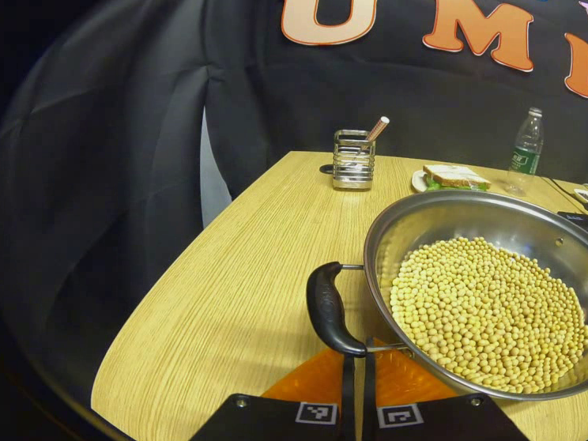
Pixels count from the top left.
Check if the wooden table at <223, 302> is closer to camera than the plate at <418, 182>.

yep

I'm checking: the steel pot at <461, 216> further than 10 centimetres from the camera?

yep

